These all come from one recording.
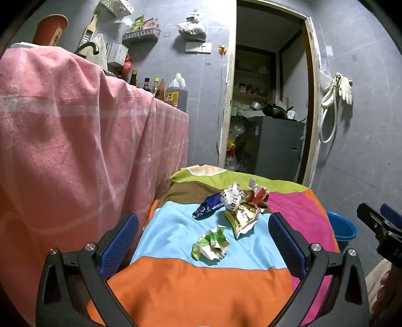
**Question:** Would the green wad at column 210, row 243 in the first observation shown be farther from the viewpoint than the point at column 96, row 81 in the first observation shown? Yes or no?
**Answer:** Yes

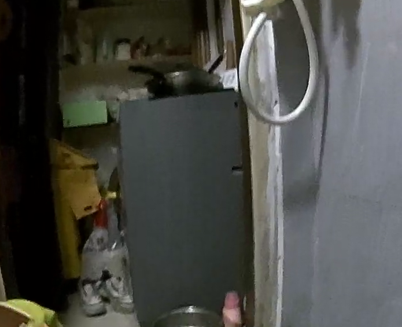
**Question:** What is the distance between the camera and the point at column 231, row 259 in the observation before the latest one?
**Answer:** 195 mm

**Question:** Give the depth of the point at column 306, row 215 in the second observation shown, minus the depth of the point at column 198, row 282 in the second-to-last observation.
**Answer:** 674 mm

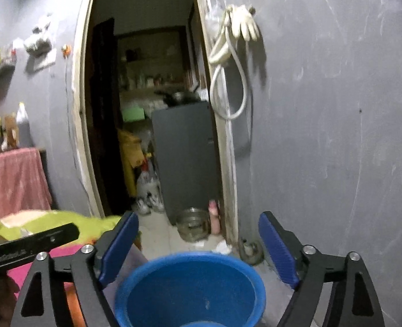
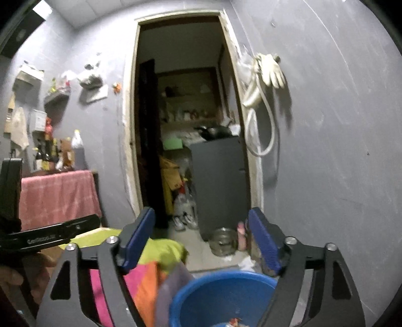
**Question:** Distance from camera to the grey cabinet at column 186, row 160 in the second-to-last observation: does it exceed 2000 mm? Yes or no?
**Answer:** No

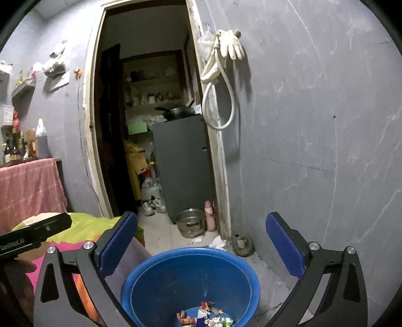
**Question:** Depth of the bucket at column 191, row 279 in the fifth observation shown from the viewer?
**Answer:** 357 mm

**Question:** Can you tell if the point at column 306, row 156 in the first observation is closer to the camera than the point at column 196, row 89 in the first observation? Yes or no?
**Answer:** No

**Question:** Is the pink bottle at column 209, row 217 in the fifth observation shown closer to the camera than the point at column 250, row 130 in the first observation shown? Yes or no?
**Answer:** Yes

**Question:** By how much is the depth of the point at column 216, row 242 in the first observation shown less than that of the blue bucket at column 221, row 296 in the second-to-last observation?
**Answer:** 142 mm

